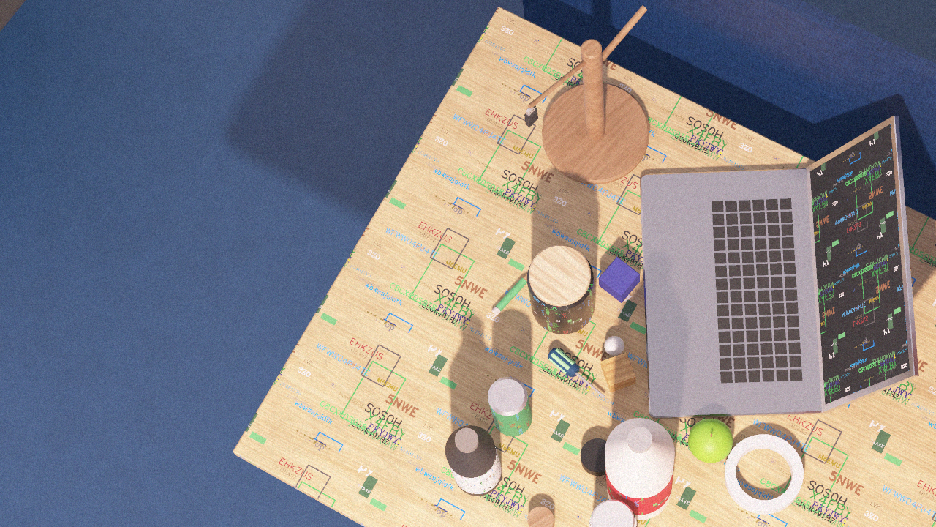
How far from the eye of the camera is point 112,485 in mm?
3905

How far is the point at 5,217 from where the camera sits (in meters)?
4.08

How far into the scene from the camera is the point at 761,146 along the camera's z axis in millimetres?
3018

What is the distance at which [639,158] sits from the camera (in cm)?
301.3

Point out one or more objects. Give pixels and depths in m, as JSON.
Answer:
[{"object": "screwdriver", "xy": [567, 366], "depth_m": 2.922}, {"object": "cube", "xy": [618, 372], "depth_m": 2.898}]

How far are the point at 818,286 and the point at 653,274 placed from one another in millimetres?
228

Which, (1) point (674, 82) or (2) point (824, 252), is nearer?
(2) point (824, 252)

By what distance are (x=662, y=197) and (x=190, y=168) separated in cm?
135.5

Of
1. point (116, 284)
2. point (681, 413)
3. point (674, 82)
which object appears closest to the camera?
point (681, 413)

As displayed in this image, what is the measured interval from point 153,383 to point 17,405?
25.8 centimetres

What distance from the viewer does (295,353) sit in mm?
2979

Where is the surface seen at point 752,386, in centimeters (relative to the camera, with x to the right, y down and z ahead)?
(39.0, 16.9, 290.4)

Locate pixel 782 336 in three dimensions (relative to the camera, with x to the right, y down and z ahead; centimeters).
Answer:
(43.4, 10.0, 292.0)

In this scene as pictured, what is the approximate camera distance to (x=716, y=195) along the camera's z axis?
2.99 metres

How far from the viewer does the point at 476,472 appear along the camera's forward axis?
275.8 cm

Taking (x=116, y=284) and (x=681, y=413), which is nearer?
(x=681, y=413)

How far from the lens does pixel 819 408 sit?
9.474 ft

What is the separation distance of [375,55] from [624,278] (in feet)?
4.33
